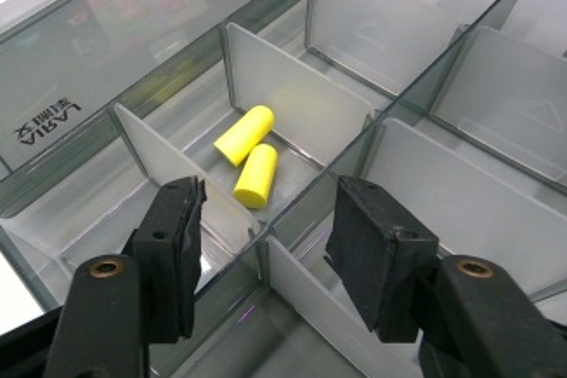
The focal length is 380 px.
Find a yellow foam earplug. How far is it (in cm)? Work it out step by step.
Pixel: (248, 130)
Endpoints: (224, 155), (270, 110)
Size in the image = √((270 - 224)² + (155 - 110)²) = 64 px
Actual size ≈ 2.5 cm
Distance = focal length × actual size / size in the image = 380 × 2.5 / 64 = 14.8 cm
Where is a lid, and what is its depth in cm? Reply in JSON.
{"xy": [32, 65], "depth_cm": 19.0}
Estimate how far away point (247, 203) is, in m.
0.135
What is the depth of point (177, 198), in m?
0.078
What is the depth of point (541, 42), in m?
0.149
